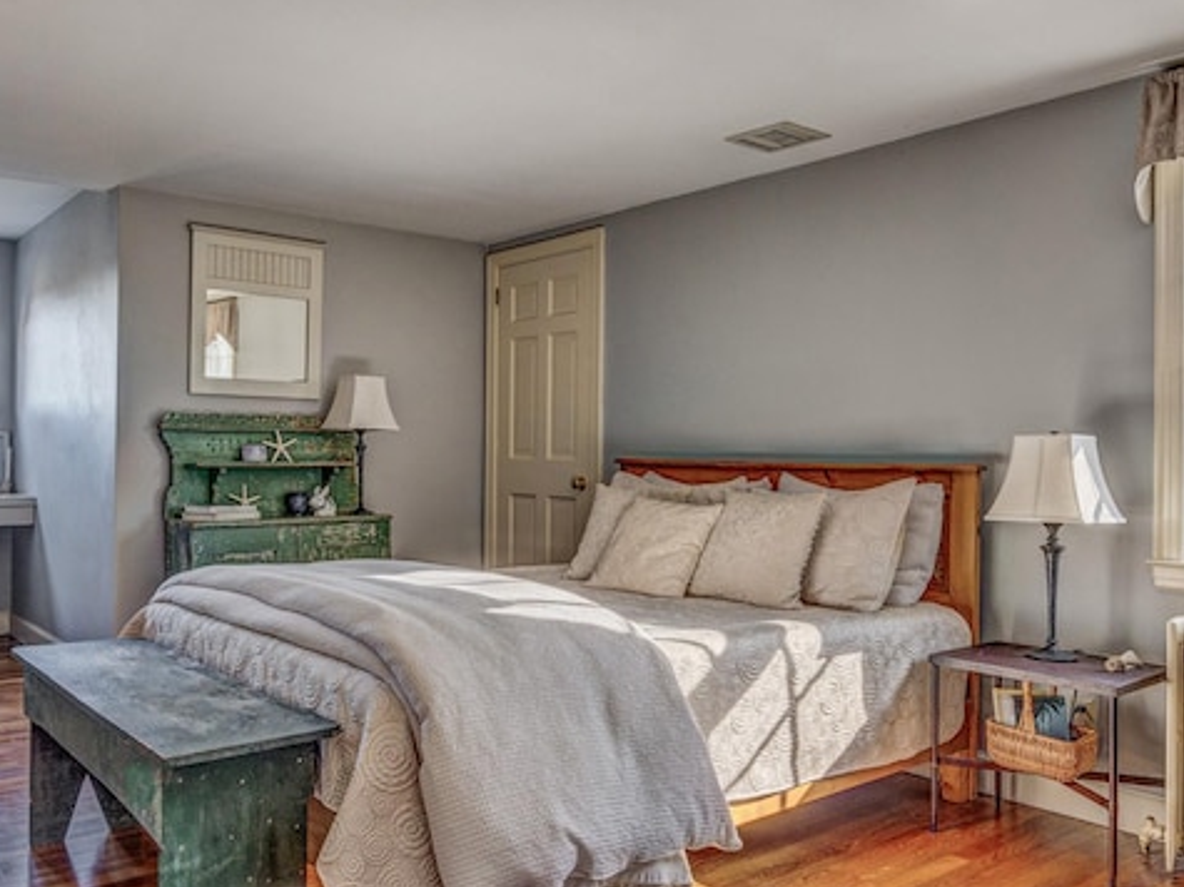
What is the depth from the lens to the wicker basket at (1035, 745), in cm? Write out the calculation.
Edge pixels: (985, 734), (1098, 734)
Real size parallel to the image plane ≈ 32.9 cm
Size in the image = 1098 - 985 = 113 px
Focal length ≈ 1030 px
Distance from the camera = focal length * real size / size in the image = 1030 * 32.9 / 113 = 299.9 cm
